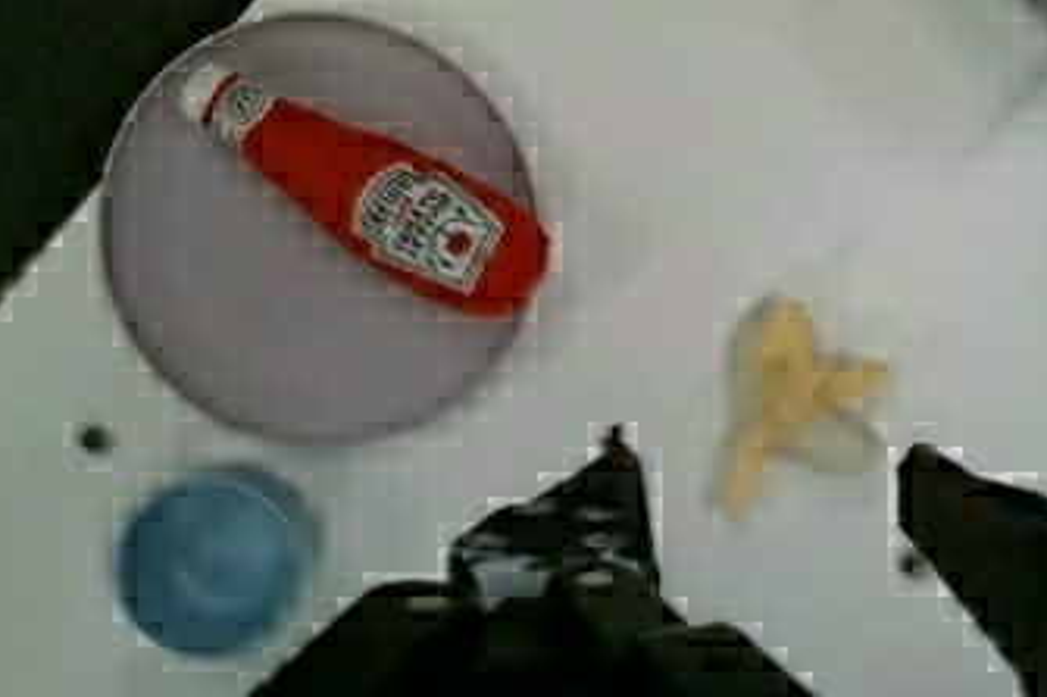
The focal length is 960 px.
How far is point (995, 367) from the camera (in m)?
0.572
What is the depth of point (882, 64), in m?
0.578
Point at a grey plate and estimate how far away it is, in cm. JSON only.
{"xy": [207, 335], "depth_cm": 55.0}
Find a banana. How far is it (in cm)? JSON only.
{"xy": [786, 395], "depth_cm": 56.8}
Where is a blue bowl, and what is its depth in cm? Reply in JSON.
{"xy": [207, 557], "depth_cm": 54.9}
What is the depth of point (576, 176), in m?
0.565
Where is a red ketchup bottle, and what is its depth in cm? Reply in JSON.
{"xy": [382, 214], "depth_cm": 50.7}
